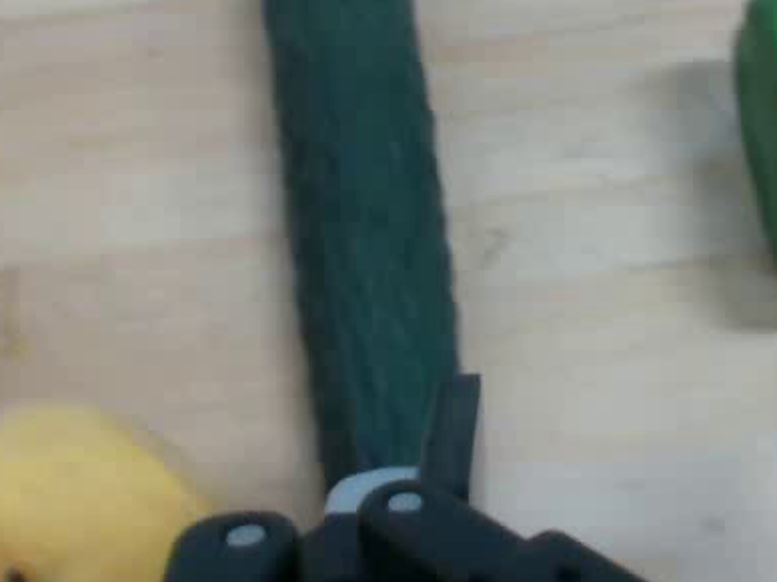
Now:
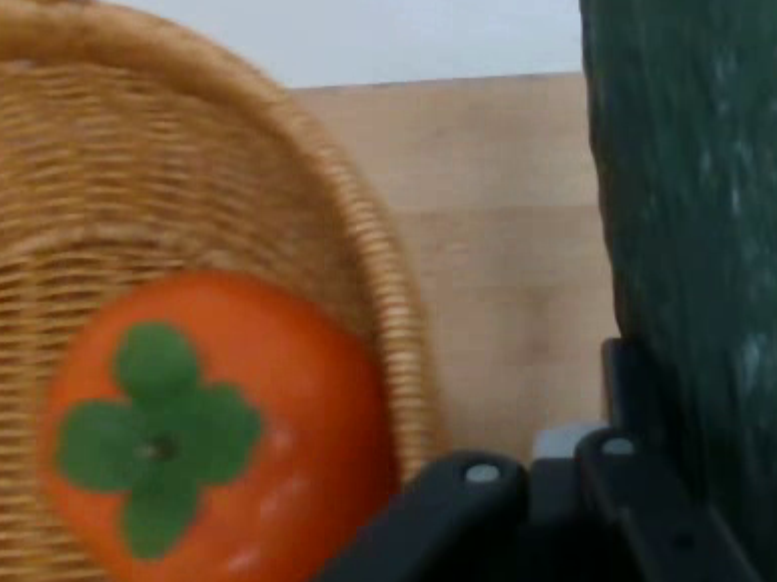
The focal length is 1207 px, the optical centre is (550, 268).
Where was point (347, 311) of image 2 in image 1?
out of view
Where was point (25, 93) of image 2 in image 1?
out of view
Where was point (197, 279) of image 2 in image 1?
out of view
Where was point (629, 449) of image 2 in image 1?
on the gripper
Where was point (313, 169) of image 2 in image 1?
out of view
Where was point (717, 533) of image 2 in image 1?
on the gripper
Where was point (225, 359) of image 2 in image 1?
out of view
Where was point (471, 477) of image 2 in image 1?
on the gripper
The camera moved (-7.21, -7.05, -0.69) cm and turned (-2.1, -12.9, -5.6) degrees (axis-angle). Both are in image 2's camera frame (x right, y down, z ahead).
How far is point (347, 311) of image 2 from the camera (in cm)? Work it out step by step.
Match in image 1: out of view, so can't triangulate
Depth by eye ≈ 32.6 cm
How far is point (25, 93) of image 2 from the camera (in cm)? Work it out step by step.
Match in image 1: out of view, so can't triangulate
Depth by eye ≈ 35.9 cm
